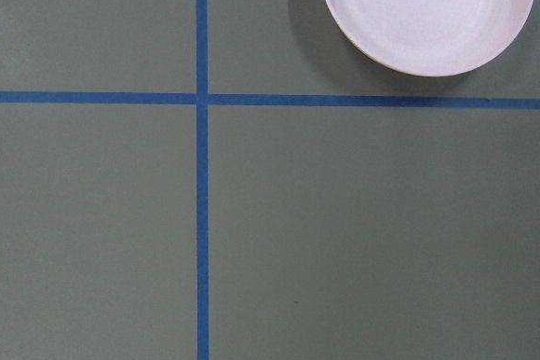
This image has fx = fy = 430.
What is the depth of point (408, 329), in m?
0.400
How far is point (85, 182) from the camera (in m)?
0.383
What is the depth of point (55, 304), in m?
0.380
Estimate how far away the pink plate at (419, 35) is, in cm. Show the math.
Real size ≈ 15.2 cm
Edge pixels: (346, 36), (516, 36)
Size in pixels = 516 - 346 = 170 px
Depth = focal length · real size / size in pixels = 430 · 15.2 / 170 = 38.4 cm
